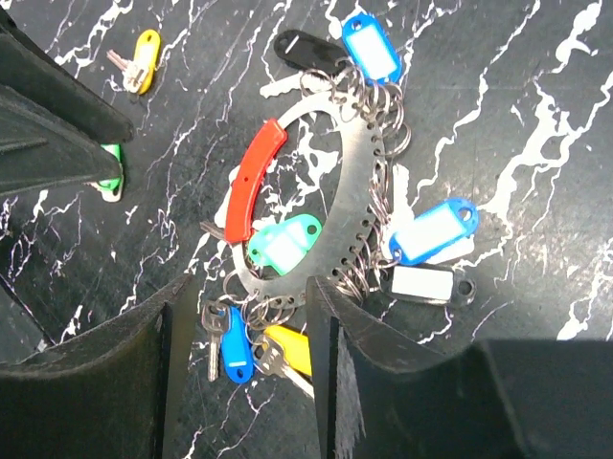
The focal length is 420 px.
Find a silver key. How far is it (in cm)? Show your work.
Position in the image: (215, 317)
Edges: (215, 302), (215, 379)
Span in pixels = 379 - 302 = 77 px
Physical span ≈ 5.0 cm
Distance from the camera = focal length * physical span / span in pixels = 420 * 5.0 / 77 = 27.3 cm
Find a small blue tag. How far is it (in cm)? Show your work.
Position in the image: (375, 57)
Edges: (354, 60), (389, 41)
Span in pixels = sqrt((389 - 354)^2 + (60 - 41)^2) = 40 px
Physical span ≈ 2.2 cm
Distance from the camera = focal length * physical span / span in pixels = 420 * 2.2 / 40 = 23.1 cm
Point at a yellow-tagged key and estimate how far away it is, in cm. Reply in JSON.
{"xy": [294, 341], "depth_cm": 24.6}
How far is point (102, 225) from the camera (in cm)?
32.3
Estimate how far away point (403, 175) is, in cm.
23.0
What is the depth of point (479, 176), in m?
0.214
